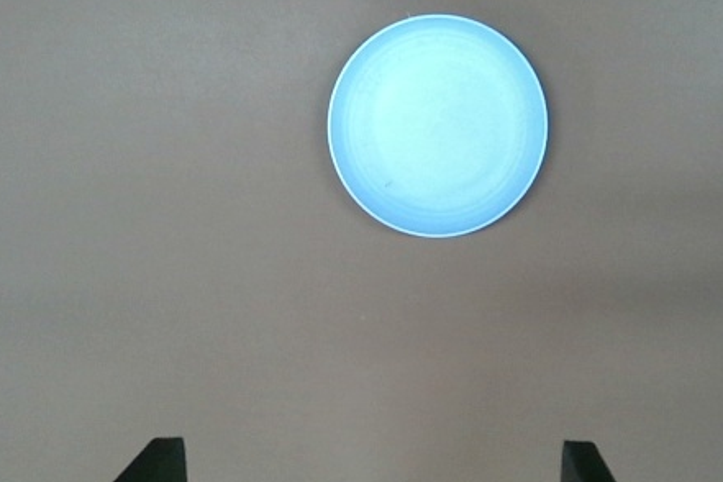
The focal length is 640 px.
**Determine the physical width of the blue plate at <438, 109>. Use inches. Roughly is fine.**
8 inches

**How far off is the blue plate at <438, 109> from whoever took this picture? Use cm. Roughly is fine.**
59 centimetres

